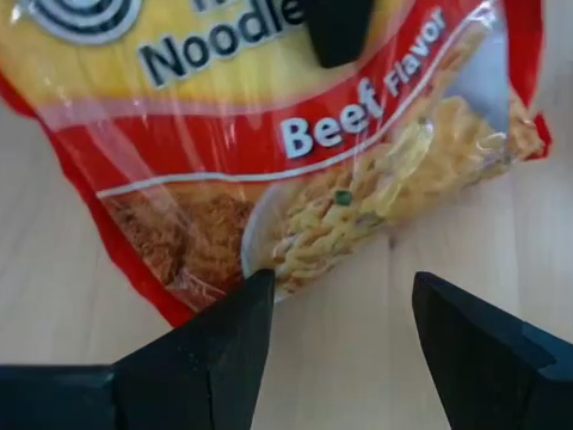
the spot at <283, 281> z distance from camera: 10.7 centimetres
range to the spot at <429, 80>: 9.5 centimetres
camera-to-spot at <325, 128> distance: 9.4 centimetres
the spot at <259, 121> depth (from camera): 9.2 centimetres
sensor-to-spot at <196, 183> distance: 9.6 centimetres
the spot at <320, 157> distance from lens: 9.6 centimetres
